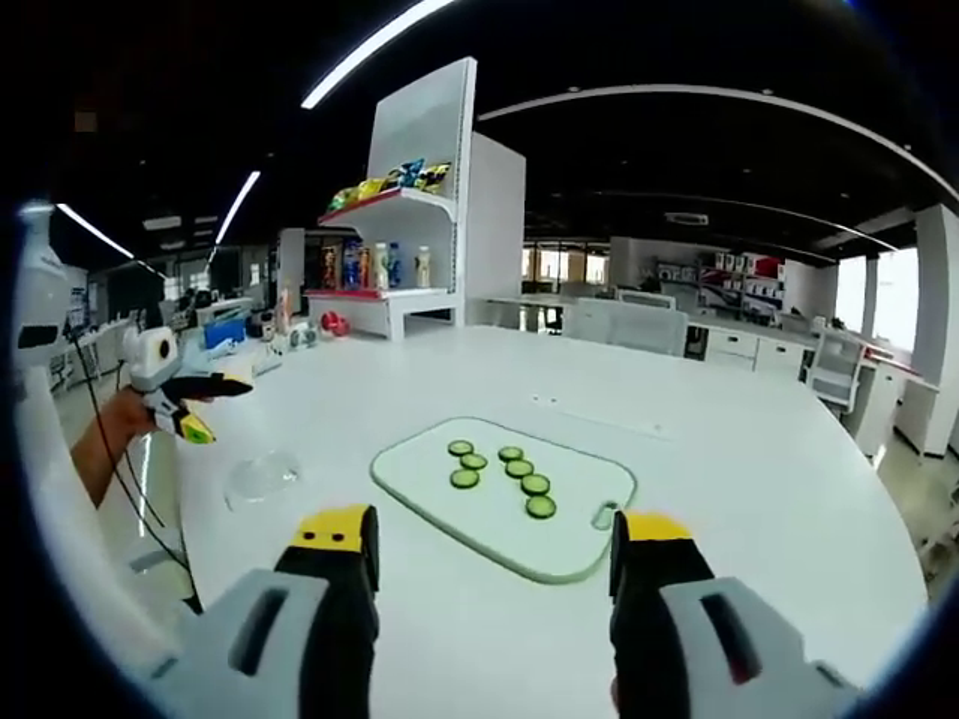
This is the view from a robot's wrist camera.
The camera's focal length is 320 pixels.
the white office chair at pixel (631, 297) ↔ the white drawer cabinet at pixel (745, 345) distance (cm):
95.2
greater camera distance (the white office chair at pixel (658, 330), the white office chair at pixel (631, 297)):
white office chair at pixel (631, 297)
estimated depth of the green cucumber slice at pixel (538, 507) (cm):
29.1
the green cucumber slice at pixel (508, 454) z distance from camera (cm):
38.5
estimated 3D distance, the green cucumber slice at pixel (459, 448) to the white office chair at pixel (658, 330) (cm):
91.3
